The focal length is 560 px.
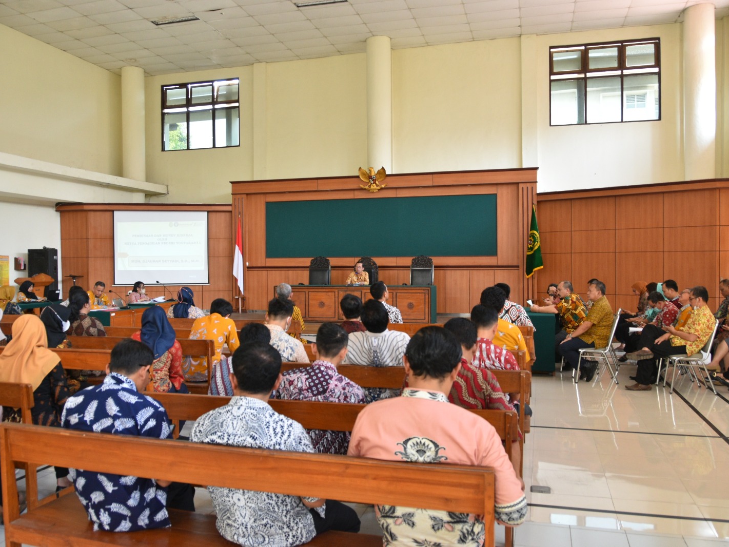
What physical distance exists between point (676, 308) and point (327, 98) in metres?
9.07

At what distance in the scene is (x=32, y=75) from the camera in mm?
11484

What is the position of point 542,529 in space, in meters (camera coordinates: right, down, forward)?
(0.86, 1.24, 2.71)

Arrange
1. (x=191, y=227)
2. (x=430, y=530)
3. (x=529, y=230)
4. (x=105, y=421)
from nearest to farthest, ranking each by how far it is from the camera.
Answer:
(x=430, y=530) < (x=105, y=421) < (x=529, y=230) < (x=191, y=227)

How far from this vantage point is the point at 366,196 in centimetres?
1077

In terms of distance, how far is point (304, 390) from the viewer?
7.83 feet

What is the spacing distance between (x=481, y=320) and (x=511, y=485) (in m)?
1.68

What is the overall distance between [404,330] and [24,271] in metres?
9.57

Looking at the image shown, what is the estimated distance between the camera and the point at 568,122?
11571 millimetres

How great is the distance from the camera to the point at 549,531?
269 cm

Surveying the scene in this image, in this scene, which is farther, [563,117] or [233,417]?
[563,117]

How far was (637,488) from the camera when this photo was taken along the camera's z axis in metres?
3.20

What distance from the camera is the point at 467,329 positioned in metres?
2.62

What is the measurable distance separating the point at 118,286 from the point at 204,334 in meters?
8.55

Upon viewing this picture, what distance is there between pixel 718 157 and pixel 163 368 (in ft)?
36.1

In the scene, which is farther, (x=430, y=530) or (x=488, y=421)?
(x=488, y=421)

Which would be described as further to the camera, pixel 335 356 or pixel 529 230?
pixel 529 230

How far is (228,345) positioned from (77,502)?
88.2 inches

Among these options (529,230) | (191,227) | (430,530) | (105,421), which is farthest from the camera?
(191,227)

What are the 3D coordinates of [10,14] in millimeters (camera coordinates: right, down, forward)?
(-6801, -4973, 10572)

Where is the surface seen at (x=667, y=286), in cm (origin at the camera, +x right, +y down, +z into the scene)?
(350, 14, 652)

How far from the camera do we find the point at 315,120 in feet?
42.0

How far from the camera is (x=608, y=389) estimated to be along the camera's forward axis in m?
5.73
